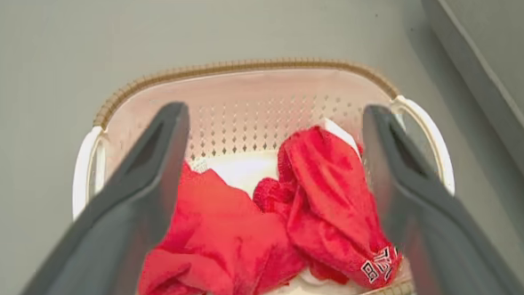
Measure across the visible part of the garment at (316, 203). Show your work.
Real size ≈ 15.2 cm
Edges: (290, 136), (347, 280)
Apparent size = √((347 - 290)² + (280 - 136)²) = 155 px
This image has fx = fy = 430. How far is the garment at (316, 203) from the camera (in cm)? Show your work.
Depth = focal length × real size / apparent size = 430 × 15.2 / 155 = 42.2 cm
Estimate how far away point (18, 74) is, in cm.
58.7
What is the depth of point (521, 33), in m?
0.459
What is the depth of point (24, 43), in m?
0.621
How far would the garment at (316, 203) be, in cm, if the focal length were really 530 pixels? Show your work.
Depth = focal length × real size / apparent size = 530 × 15.2 / 155 = 52.0 cm
